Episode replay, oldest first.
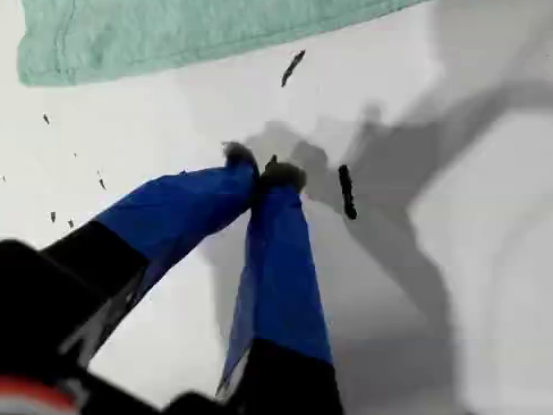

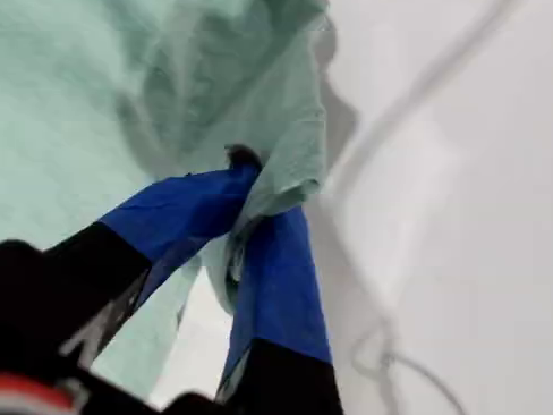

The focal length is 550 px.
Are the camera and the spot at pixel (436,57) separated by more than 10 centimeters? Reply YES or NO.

YES

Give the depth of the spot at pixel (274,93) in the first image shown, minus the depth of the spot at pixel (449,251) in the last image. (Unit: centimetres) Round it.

-7 centimeters

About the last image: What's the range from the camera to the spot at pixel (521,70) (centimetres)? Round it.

22 centimeters

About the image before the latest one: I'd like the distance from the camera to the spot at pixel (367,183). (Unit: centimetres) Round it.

17 centimeters

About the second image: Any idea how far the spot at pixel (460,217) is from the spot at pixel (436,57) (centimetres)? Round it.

7 centimeters

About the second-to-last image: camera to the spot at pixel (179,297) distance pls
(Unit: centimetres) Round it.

22 centimeters

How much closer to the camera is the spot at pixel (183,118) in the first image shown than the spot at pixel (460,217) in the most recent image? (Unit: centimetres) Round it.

5 centimeters

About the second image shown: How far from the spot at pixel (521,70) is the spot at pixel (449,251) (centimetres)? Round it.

8 centimeters

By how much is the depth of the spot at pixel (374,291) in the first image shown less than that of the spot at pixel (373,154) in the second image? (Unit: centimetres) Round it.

7 centimeters

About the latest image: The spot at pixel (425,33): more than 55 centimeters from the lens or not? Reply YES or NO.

NO

